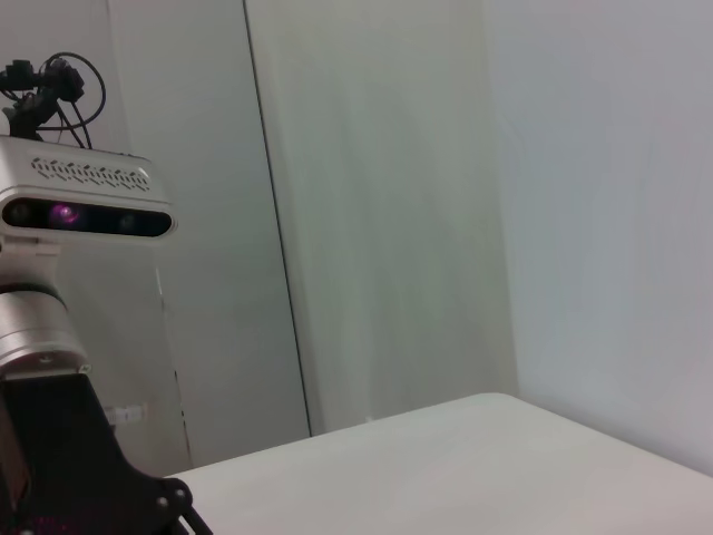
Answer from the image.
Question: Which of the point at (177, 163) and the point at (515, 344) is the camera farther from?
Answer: the point at (177, 163)

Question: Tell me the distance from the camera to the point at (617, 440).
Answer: 0.64 meters

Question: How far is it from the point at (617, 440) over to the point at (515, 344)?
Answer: 0.16 meters

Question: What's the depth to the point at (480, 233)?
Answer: 1.06 meters

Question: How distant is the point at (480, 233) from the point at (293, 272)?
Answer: 0.94 meters

